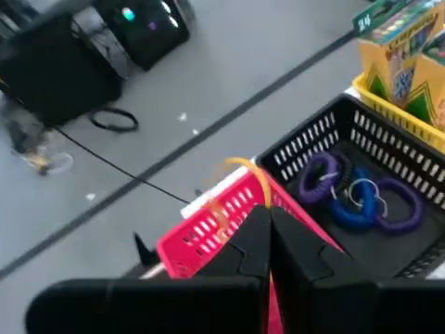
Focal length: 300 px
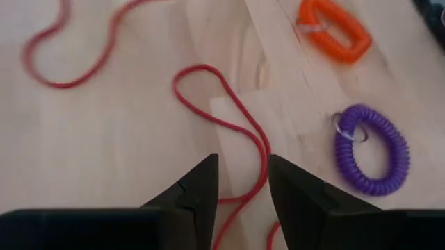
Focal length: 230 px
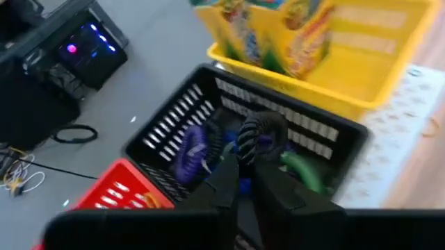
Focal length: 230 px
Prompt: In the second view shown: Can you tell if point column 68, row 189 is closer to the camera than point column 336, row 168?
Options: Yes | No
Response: Yes

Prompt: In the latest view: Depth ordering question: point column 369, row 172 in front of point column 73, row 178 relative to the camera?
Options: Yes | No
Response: Yes

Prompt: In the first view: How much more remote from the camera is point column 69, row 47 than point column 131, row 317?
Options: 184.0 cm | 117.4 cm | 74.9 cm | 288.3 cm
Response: 184.0 cm

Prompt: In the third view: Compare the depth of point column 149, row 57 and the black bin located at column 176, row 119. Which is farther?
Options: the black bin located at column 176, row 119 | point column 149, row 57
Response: point column 149, row 57

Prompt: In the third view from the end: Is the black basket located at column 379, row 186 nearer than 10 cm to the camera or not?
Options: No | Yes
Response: No

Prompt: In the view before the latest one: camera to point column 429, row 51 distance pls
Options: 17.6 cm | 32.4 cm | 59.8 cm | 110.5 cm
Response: 17.6 cm

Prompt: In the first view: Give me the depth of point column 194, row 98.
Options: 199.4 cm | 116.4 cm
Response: 199.4 cm

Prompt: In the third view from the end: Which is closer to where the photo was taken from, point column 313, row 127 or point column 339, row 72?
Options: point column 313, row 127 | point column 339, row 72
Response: point column 313, row 127

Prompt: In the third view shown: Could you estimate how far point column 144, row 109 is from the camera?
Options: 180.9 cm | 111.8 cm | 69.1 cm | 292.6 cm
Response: 180.9 cm

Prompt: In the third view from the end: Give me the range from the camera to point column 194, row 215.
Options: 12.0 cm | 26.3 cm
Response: 26.3 cm

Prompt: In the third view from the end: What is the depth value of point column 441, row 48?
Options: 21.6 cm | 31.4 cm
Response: 21.6 cm

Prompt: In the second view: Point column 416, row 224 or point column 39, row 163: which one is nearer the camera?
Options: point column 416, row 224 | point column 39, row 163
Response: point column 416, row 224

